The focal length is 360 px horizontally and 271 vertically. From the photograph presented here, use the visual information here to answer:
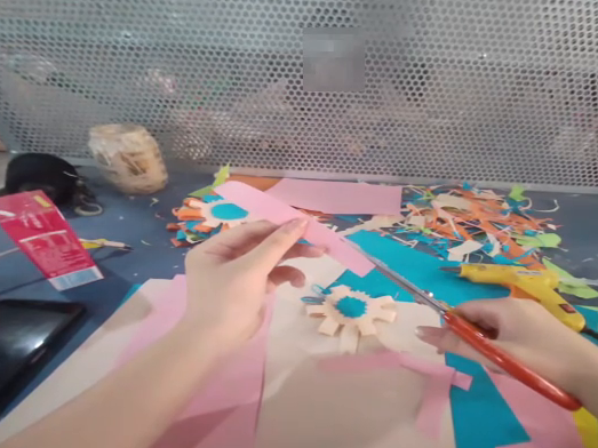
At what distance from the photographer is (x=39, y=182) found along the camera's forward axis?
21.45 inches

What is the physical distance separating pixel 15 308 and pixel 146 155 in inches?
12.58

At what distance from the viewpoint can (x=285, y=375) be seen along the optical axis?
26.5 cm

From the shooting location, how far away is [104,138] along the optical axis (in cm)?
55.3

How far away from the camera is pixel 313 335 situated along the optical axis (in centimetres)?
30.1

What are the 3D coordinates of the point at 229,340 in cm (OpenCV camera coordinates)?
(-4.1, 9.2, 21.4)

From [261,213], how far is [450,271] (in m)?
0.243

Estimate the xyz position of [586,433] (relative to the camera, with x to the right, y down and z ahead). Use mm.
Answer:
(197, 189, 204)

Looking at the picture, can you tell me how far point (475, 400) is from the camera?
0.234 metres

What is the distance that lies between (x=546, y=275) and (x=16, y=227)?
1.648ft

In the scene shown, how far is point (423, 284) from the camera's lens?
0.367 meters

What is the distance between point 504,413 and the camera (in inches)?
8.75

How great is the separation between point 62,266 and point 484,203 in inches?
21.35

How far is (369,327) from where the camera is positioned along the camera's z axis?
306mm

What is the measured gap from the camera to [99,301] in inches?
14.31

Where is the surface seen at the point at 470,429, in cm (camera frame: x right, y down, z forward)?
(11.7, 18.5, 21.4)
